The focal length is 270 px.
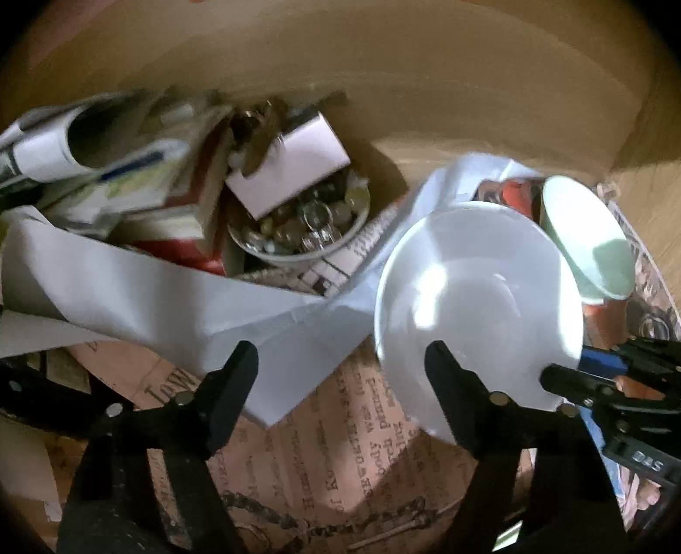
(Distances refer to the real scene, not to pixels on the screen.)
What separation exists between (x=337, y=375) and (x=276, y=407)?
0.143 feet

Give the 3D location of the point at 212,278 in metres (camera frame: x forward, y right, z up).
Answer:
(0.160, -0.083, -0.001)

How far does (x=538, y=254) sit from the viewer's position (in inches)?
5.57

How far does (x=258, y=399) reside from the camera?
0.484ft

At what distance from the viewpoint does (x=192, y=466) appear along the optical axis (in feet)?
0.154

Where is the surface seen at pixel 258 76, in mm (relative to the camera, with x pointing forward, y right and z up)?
(149, -60, 147)

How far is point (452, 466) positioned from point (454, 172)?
0.236 m

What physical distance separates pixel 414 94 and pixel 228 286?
0.206m

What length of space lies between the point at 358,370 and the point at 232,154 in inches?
6.32

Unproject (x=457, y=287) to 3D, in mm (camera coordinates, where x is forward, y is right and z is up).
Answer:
(161, 75, -7)

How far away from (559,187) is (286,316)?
0.290m

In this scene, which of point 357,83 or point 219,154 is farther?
point 357,83

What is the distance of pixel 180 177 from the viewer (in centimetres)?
10.8

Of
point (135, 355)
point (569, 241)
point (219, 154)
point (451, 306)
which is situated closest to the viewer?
point (135, 355)

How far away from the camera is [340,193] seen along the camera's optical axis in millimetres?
183

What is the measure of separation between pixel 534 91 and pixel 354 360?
0.980ft

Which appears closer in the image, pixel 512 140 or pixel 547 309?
pixel 547 309

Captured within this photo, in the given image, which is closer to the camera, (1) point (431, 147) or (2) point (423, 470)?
(2) point (423, 470)

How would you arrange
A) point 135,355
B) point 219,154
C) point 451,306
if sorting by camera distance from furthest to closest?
1. point 451,306
2. point 219,154
3. point 135,355

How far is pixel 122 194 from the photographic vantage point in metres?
0.087

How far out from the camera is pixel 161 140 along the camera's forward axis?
9.9 cm

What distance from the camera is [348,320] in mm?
177

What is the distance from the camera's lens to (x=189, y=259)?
0.149m
